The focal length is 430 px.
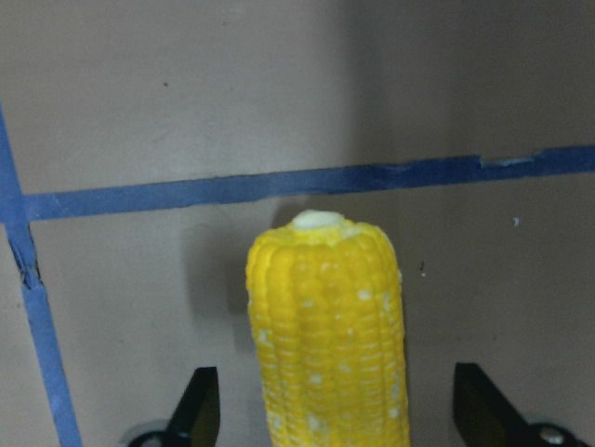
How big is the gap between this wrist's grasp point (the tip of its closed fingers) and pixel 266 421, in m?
0.043

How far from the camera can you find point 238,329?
0.173 m

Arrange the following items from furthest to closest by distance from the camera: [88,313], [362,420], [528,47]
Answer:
[88,313] → [528,47] → [362,420]

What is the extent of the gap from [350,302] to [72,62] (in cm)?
12.4

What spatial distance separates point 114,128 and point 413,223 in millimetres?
114

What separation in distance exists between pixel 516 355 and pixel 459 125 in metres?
0.096

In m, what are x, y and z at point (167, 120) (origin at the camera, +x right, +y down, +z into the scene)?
(-0.047, -0.037, 0.153)

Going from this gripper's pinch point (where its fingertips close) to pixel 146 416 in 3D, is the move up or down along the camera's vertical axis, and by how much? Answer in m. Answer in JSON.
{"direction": "down", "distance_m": 0.024}

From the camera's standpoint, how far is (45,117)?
0.153 metres

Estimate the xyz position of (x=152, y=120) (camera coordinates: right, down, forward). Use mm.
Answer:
(-52, -37, 153)

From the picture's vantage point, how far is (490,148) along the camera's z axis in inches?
6.11

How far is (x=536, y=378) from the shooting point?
7.00 inches

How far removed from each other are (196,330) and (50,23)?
0.122 metres

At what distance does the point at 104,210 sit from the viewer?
0.161 meters

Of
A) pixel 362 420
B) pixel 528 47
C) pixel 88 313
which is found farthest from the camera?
pixel 88 313

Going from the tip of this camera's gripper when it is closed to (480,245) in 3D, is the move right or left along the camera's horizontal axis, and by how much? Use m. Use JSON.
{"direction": "right", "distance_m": 0.056}

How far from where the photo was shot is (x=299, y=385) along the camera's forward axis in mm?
125

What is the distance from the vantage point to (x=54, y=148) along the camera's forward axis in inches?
6.13

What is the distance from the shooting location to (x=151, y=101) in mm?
152

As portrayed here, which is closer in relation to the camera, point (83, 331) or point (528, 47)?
point (528, 47)

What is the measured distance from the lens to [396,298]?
0.427ft

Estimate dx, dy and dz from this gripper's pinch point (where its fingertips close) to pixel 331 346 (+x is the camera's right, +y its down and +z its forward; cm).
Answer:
(-0.4, -2.4, -4.0)

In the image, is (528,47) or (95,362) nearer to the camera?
(528,47)

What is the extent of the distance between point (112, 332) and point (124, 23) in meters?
0.116

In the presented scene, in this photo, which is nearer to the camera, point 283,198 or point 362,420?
point 362,420

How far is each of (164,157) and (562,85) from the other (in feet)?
0.470

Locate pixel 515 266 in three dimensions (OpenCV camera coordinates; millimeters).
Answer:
(83, 16, 166)
